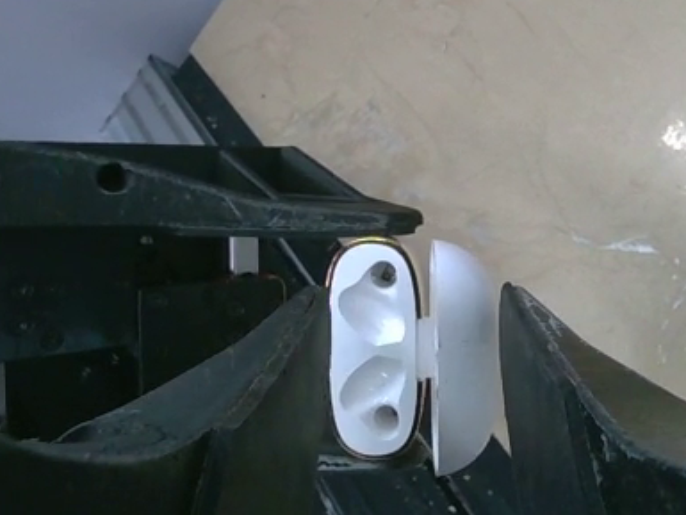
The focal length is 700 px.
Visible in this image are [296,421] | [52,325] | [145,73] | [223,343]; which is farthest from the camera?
[145,73]

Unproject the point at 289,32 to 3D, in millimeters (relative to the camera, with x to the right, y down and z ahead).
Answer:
(-44, -186, 577)

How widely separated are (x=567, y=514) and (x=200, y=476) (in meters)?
0.041

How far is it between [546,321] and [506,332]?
15 mm

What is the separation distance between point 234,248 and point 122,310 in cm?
4.4

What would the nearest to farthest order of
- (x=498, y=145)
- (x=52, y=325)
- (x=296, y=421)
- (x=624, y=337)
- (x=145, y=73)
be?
(x=296, y=421) → (x=52, y=325) → (x=624, y=337) → (x=498, y=145) → (x=145, y=73)

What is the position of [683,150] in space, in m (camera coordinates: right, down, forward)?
(0.167, -0.052, 0.326)

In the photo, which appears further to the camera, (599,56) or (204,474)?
(599,56)

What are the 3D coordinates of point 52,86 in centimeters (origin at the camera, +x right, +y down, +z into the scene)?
(-28.0, -16.6, 70.0)

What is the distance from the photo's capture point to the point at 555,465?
0.085 metres

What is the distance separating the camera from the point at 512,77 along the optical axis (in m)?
0.409

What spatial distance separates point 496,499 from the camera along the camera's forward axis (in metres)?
0.349

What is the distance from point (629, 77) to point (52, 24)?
535 mm

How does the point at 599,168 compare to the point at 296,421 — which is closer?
the point at 296,421

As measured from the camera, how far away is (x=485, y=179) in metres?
0.404

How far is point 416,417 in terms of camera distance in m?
0.162

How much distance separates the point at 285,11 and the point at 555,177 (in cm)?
31.7

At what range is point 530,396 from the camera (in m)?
0.103

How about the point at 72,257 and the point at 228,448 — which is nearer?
the point at 228,448

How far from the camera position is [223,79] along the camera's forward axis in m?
0.625

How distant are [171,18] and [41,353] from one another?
0.573m

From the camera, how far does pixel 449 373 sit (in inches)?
6.36

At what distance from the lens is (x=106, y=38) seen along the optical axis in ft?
2.273
